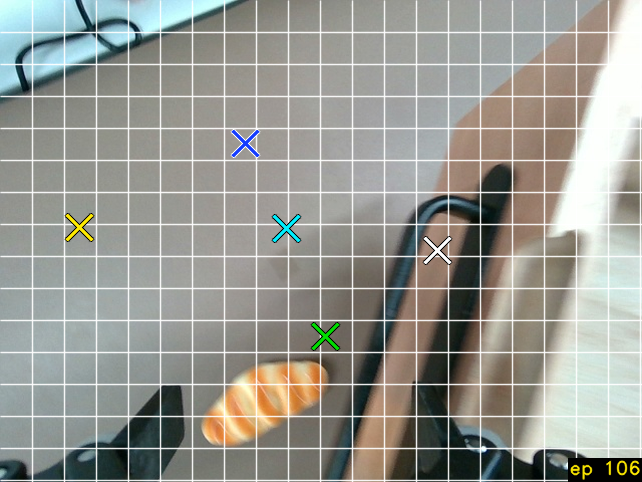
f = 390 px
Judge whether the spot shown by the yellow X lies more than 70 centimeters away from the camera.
No
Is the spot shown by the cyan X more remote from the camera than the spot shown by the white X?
Yes
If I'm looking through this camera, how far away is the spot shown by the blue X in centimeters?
40.5 centimeters
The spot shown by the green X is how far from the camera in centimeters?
41.3 centimeters
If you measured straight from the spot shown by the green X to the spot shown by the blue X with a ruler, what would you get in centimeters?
22.0 centimeters
